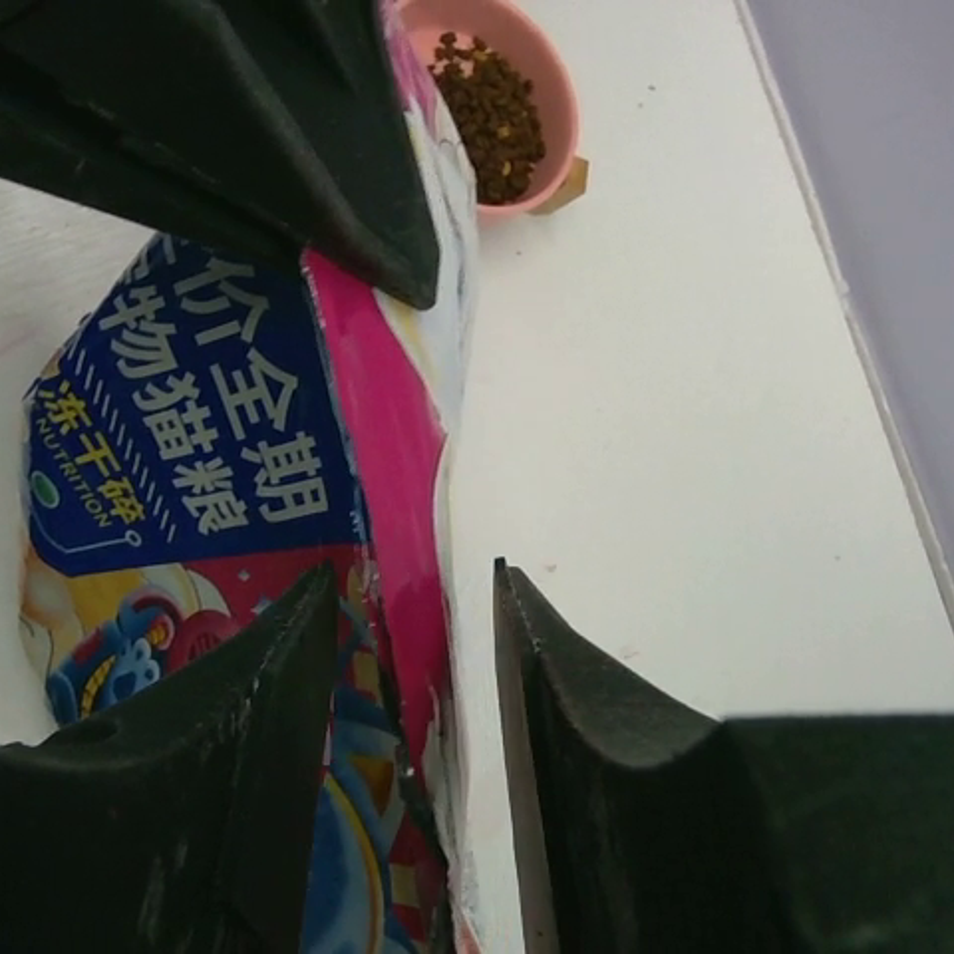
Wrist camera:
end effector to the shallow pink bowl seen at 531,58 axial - 39.8 centimetres.
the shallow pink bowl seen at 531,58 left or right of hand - Right.
